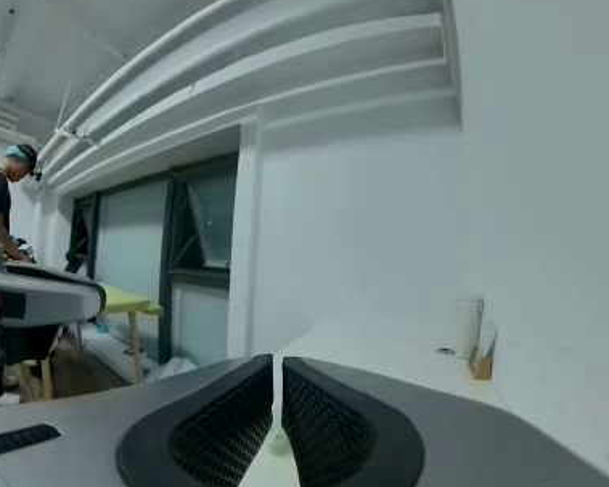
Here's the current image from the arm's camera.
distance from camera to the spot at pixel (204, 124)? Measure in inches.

51.9

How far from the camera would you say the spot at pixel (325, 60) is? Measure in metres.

1.001

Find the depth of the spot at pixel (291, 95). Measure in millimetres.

1137

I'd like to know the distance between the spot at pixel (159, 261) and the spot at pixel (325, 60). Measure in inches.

75.3

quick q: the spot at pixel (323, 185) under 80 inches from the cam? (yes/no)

yes

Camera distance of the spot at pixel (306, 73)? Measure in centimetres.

108.6

